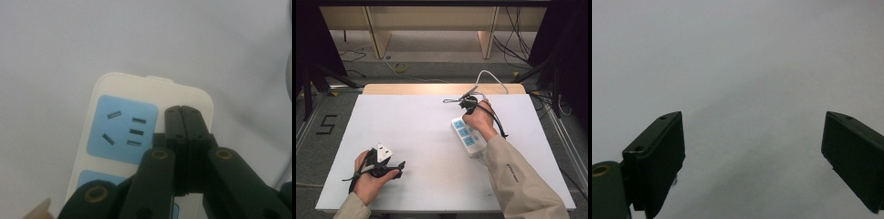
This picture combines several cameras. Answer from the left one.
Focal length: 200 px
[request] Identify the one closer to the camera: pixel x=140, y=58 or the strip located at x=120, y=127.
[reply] The strip located at x=120, y=127.
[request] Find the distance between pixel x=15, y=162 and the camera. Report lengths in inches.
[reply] Roughly 5.7 inches.
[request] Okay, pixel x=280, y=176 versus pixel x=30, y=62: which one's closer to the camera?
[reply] Pixel x=280, y=176.
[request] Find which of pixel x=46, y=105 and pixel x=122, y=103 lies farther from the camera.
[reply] Pixel x=46, y=105.
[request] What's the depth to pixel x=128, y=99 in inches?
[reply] Roughly 4.6 inches.
